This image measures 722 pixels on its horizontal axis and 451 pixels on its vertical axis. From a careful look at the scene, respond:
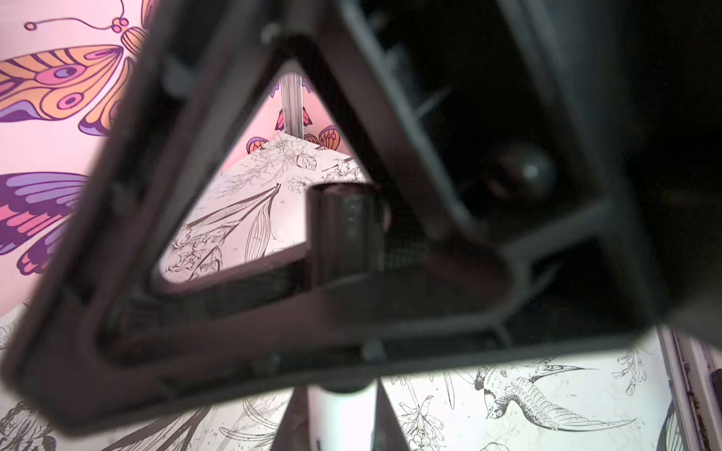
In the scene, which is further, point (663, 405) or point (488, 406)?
point (663, 405)

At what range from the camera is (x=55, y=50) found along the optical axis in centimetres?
31.2

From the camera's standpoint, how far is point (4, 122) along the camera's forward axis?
0.970ft

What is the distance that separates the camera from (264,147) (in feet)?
2.149

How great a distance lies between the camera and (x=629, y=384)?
0.368m

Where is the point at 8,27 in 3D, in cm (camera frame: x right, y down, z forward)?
(-36.4, -19.1, 27.4)

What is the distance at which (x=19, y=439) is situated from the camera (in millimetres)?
264

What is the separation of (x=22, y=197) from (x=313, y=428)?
482 mm

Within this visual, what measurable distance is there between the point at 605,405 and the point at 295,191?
49.5cm

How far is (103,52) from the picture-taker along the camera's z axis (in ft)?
1.156

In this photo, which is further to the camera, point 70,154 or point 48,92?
point 70,154

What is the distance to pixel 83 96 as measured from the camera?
0.349m

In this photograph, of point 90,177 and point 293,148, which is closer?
point 90,177

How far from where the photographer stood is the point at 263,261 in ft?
0.193

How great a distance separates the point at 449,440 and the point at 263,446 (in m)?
0.177

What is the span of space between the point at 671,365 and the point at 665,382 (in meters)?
0.028

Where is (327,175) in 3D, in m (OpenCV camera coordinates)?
(-0.070, -0.095, 0.598)

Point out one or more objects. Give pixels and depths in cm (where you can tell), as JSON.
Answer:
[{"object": "slim white-barrelled marker pen", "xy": [343, 419], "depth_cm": 6.2}, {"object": "short black plastic pen cap", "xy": [344, 233]}]
